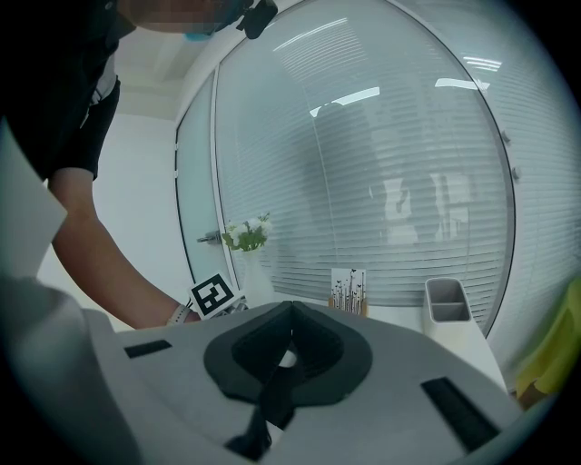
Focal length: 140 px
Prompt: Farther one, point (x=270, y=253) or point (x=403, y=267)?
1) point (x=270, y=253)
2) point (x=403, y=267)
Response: 1

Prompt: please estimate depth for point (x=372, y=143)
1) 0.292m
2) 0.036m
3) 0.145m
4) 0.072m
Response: 1

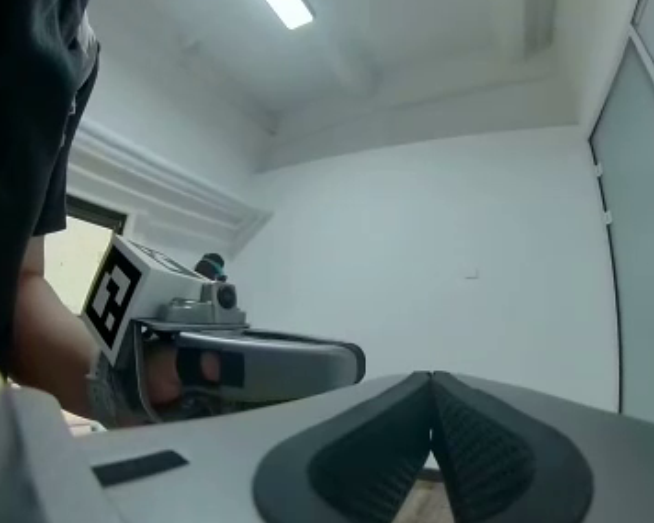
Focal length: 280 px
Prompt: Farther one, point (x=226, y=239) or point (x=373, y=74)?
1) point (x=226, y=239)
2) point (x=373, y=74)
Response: 1

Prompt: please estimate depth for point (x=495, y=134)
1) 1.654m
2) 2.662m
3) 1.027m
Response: 1

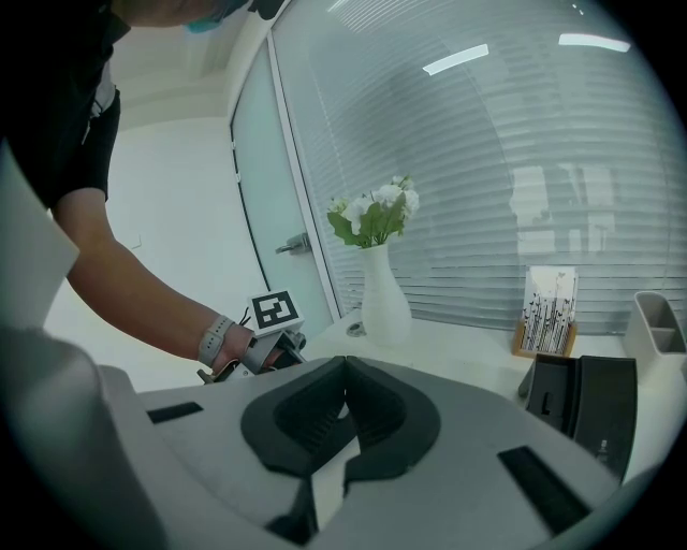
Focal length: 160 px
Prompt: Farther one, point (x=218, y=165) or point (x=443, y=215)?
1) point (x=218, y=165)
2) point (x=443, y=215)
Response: 1

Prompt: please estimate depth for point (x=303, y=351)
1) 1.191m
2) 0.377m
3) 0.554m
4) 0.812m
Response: 2

